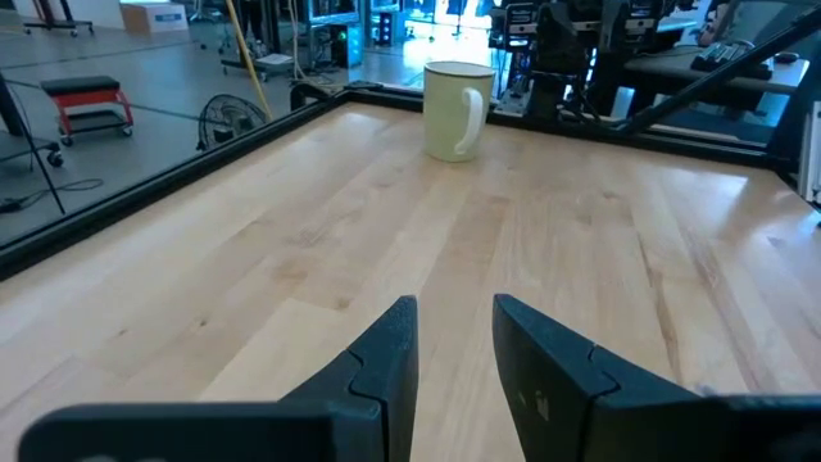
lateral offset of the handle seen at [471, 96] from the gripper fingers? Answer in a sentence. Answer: The lateral shift required before the jaws line up with the handle seen at [471, 96] is 0.058 m to the right.
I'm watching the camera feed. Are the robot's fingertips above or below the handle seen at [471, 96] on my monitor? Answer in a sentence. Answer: The robot's fingertips appear below the handle seen at [471, 96] in the image.
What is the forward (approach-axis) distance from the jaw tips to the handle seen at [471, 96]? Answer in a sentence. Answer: The forward distance from the fingertips along the approach axis to the handle seen at [471, 96] is 0.432 m.
